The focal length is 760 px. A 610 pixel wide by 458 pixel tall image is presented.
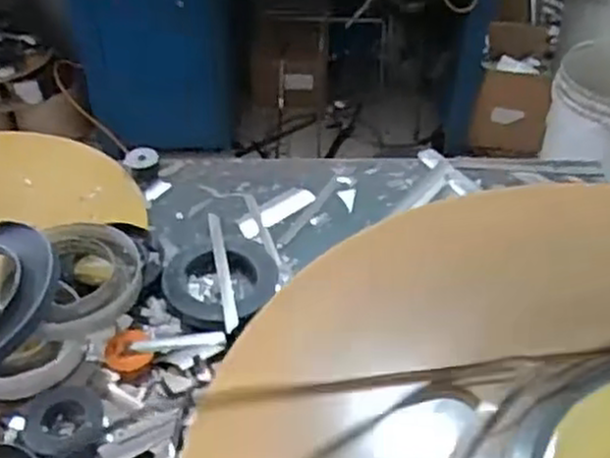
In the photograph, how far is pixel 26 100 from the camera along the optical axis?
2139 millimetres

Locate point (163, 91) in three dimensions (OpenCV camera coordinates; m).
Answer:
(-0.403, -0.391, 2.143)

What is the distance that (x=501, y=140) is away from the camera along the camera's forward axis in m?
2.305

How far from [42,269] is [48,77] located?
1.551 m

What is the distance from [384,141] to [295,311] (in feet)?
5.239

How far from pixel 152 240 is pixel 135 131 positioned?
1.400 metres

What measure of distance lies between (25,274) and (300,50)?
1.712 m

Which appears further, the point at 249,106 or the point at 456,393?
the point at 249,106

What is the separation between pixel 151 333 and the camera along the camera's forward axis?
2.519 ft

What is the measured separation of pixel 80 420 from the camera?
2.210 ft

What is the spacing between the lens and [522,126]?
2.339m

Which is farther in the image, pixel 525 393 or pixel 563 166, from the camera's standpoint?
pixel 563 166

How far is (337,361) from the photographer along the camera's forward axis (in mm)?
731

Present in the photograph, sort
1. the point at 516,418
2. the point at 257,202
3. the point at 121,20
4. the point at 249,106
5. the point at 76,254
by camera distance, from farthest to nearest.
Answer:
the point at 249,106, the point at 121,20, the point at 257,202, the point at 76,254, the point at 516,418

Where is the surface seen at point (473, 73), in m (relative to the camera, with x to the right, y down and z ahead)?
(0.456, -0.421, 2.069)

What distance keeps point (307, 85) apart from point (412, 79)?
0.321 m

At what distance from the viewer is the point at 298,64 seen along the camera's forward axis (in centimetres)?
233.6

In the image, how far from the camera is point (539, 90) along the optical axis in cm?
237.4

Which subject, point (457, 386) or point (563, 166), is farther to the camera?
point (563, 166)

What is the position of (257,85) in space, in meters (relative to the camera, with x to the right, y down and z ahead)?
(-0.144, -0.435, 2.302)

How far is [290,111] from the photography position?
2382 millimetres

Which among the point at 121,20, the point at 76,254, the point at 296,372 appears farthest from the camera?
the point at 121,20

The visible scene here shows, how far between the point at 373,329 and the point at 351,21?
64.48 inches
